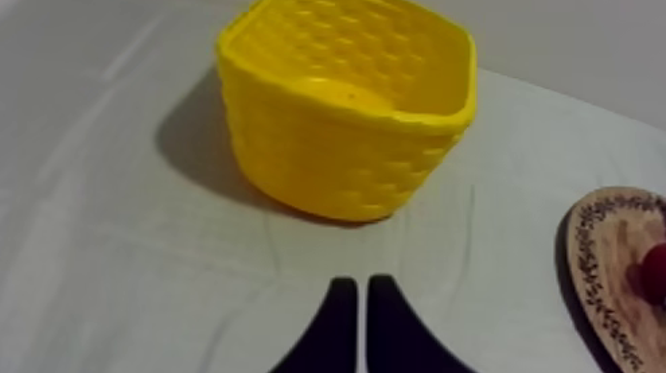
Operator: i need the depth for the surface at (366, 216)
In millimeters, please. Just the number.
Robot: 401
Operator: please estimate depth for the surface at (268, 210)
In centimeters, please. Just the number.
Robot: 40.5
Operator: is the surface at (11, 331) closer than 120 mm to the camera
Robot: no
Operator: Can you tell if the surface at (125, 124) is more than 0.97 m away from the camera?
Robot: no
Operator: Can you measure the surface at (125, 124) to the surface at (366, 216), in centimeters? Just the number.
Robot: 23.1
